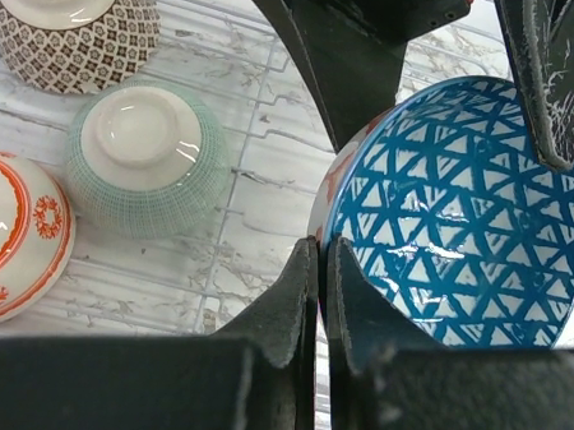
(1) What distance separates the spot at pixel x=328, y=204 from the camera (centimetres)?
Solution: 14.5 cm or so.
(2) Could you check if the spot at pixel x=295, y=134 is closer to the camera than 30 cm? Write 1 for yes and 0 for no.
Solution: 0
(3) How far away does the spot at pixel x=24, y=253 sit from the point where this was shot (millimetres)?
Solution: Its depth is about 300 mm.
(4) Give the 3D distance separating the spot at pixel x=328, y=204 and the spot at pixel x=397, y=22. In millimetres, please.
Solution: They're about 117 mm apart.
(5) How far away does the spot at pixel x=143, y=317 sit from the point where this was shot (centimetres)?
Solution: 35.3 cm from the camera.
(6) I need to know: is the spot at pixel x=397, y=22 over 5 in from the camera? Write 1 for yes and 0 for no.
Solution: 1
